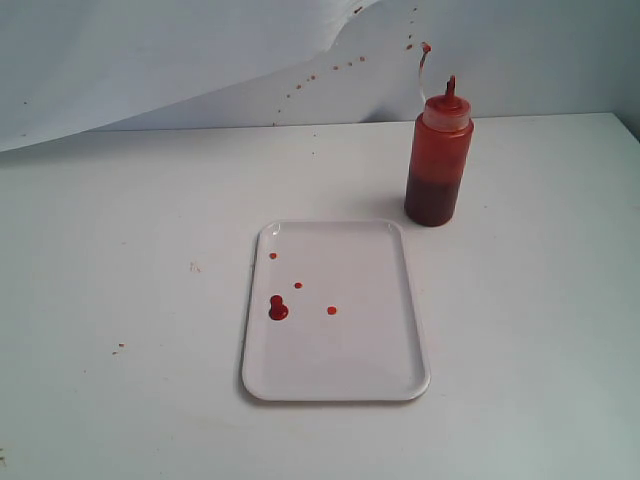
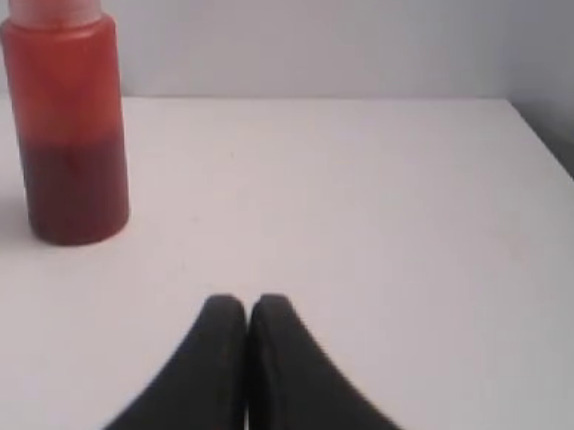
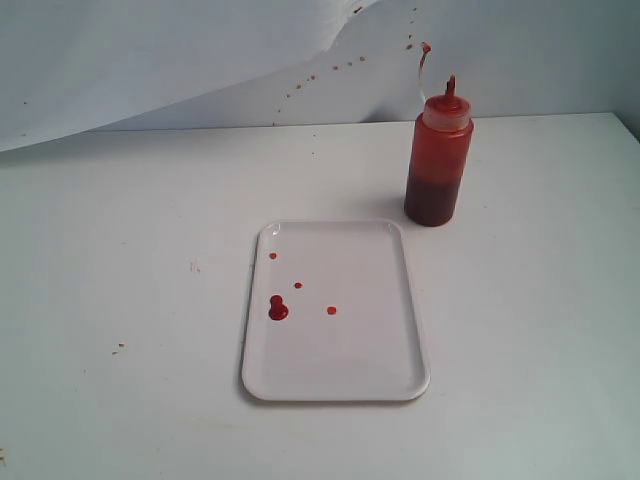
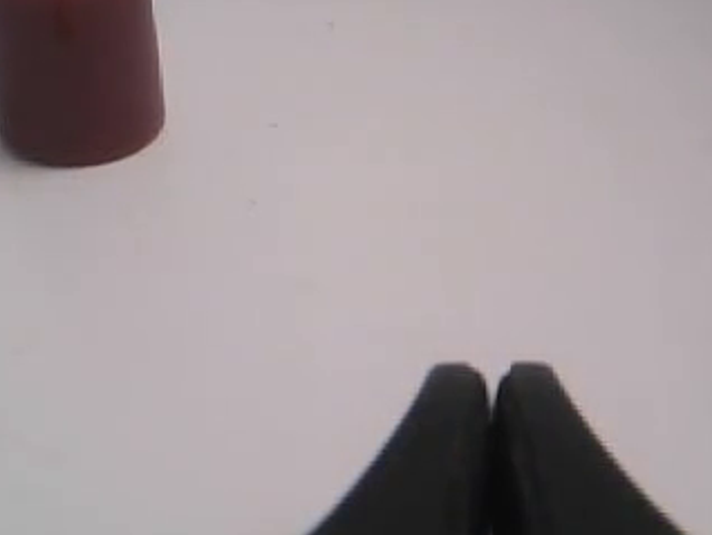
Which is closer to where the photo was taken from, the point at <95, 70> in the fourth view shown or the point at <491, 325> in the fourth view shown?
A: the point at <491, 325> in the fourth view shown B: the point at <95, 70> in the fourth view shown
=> A
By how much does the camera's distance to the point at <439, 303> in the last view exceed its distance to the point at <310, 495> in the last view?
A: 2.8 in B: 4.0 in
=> A
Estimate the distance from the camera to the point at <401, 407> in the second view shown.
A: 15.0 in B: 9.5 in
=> A
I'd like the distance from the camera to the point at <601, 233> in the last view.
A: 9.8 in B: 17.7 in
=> B
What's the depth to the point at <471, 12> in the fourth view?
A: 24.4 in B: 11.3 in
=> A
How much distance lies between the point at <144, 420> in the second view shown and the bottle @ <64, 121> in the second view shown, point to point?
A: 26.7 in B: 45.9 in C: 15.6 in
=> C
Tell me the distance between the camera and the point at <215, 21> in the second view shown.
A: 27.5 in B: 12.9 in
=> A
